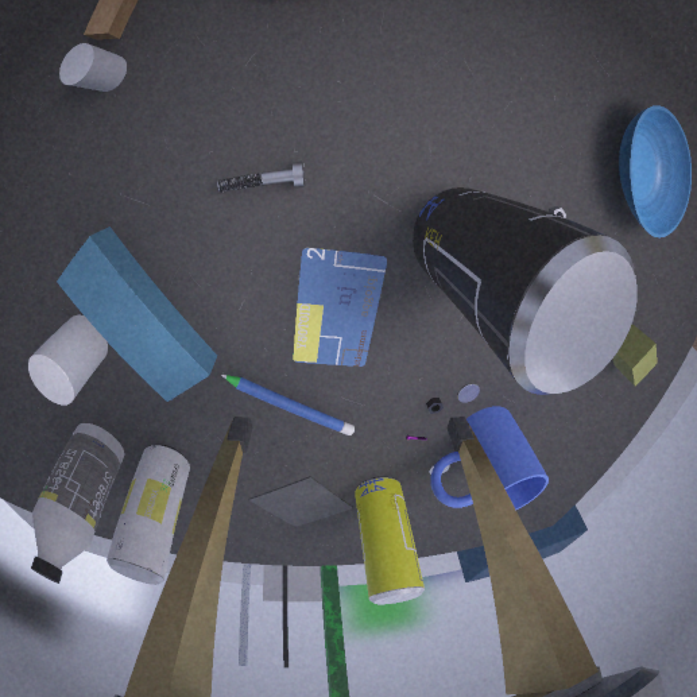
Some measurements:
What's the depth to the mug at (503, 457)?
Approx. 23.7cm.
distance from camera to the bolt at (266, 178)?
Approx. 15.1cm.
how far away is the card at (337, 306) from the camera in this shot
Approx. 21.1cm.
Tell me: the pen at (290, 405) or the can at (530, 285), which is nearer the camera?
The can.
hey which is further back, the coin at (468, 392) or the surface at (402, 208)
The coin at (468, 392).
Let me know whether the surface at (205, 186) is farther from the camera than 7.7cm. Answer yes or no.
Yes.
